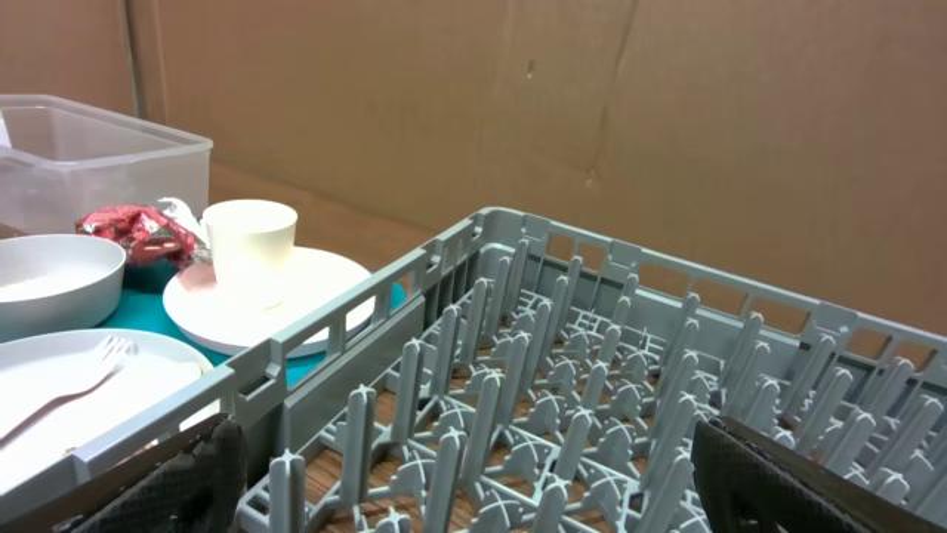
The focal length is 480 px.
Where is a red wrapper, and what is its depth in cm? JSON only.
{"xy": [153, 239], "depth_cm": 41.7}
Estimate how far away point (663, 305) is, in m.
0.478
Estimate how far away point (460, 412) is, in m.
0.331
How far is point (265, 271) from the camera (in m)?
0.423
